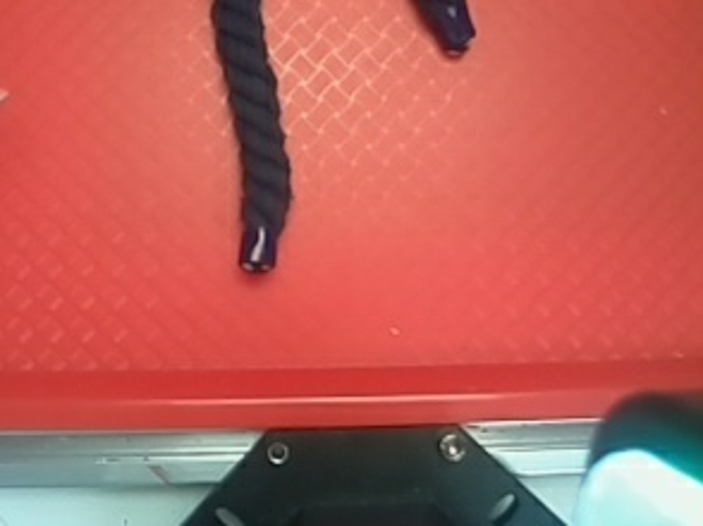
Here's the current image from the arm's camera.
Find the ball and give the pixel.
Can't see any ball.
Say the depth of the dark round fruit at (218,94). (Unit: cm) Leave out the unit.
Not in frame.
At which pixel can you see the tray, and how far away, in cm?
(292,352), 28.2 cm
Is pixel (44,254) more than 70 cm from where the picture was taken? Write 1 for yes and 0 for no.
0
